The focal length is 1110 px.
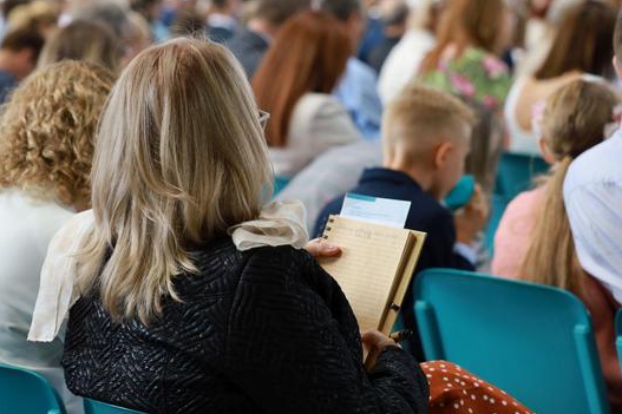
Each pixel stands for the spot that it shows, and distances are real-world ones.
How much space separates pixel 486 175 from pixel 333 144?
36.2 inches

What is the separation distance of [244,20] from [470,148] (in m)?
5.28

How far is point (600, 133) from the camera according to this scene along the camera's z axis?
2.87 m

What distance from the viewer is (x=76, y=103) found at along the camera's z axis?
8.06ft

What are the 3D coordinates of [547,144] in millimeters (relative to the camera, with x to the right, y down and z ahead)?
(620, -164, 2930)

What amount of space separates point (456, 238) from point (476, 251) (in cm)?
60

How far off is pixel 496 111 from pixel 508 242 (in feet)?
6.46

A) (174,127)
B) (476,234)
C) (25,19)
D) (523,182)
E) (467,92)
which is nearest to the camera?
(174,127)

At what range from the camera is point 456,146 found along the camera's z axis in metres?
3.08

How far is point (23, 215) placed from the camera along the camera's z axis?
230 cm

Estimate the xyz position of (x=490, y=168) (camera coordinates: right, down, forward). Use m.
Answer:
(0.64, -0.14, 3.96)

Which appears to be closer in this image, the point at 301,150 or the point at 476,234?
the point at 476,234

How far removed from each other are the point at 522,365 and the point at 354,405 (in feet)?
3.42

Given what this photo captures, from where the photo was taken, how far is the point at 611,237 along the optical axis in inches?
96.2

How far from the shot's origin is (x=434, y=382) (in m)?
2.03

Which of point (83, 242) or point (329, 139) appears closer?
point (83, 242)

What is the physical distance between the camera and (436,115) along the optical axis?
303 cm

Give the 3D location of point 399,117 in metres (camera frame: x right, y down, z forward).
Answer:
(0.24, -0.25, 3.05)

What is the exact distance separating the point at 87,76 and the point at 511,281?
1052 mm

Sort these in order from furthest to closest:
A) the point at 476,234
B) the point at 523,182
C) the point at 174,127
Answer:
the point at 523,182 > the point at 476,234 > the point at 174,127

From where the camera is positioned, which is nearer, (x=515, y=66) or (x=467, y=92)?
(x=467, y=92)

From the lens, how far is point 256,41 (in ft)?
20.2

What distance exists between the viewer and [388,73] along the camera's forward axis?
22.6 feet
